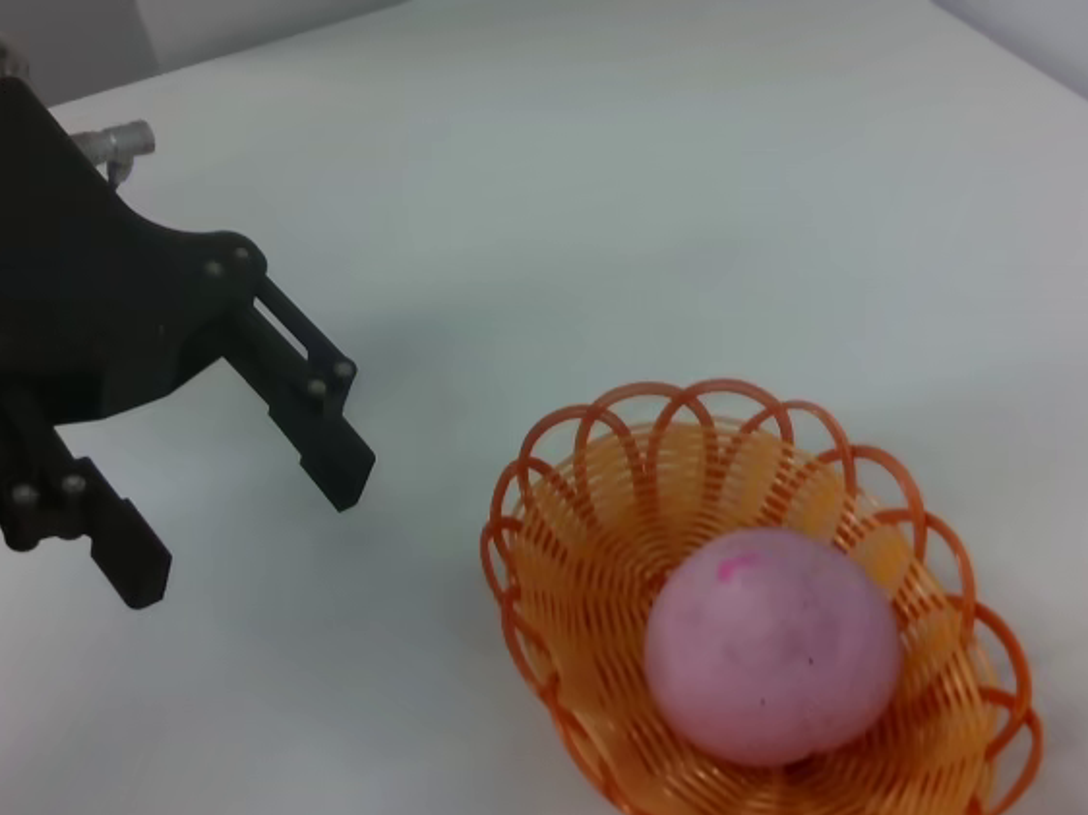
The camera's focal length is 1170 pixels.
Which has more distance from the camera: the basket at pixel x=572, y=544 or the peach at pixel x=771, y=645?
The basket.
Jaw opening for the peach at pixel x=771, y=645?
6 centimetres.
